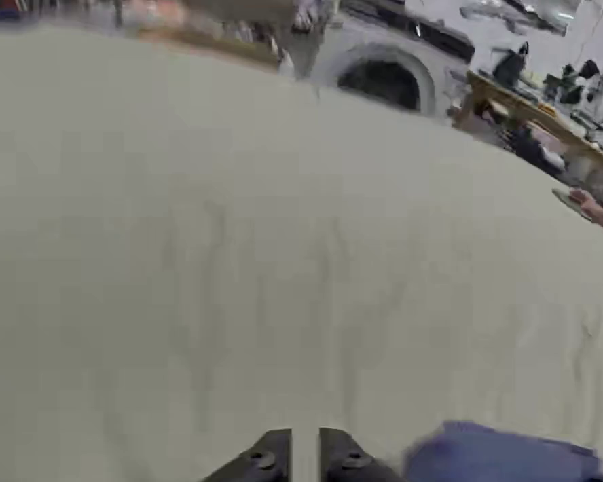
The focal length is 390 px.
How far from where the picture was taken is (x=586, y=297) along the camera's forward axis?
491 mm

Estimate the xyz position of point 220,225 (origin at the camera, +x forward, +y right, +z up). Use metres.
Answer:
(0.324, -0.069, 0.013)

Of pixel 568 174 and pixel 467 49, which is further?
pixel 568 174

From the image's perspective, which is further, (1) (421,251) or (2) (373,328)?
(1) (421,251)

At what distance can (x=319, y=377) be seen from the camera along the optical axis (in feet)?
0.79

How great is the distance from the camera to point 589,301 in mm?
486

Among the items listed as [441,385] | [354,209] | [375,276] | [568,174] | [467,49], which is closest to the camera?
[441,385]

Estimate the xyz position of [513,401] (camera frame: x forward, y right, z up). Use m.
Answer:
(0.280, 0.182, -0.135)

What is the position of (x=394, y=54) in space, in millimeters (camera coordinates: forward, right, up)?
(1337, 349, 709)

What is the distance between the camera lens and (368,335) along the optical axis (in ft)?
0.93

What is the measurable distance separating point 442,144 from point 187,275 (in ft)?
2.38

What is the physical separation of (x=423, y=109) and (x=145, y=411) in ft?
5.14

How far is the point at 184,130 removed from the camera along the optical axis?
1.460 ft

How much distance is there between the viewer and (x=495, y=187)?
713 mm

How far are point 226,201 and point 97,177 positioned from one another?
4.77 inches

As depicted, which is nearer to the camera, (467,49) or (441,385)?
(441,385)

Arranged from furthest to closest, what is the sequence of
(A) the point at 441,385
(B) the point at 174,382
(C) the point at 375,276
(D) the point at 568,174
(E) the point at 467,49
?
(D) the point at 568,174 → (E) the point at 467,49 → (C) the point at 375,276 → (A) the point at 441,385 → (B) the point at 174,382

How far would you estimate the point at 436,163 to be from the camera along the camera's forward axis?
0.69 meters

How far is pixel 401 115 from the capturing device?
929 millimetres

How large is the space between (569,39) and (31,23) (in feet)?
24.57

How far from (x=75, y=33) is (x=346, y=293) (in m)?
0.82

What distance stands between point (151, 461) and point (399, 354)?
0.19 m

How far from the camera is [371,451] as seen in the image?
0.21 m
